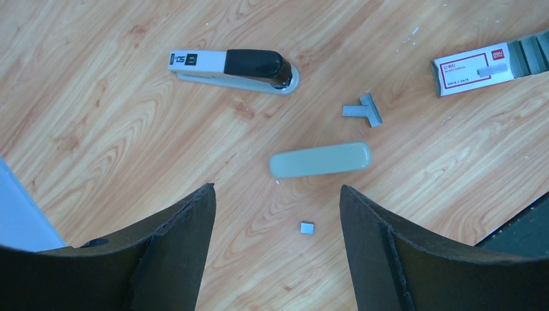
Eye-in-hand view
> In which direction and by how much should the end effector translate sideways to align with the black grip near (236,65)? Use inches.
For the black grip near (236,65): 1.7 in to the left.
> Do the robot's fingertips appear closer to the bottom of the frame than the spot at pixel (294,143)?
Yes.
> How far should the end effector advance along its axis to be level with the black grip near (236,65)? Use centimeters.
17.0 cm more.
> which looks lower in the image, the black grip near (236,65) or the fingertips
In the image, the fingertips appear lower than the black grip near (236,65).
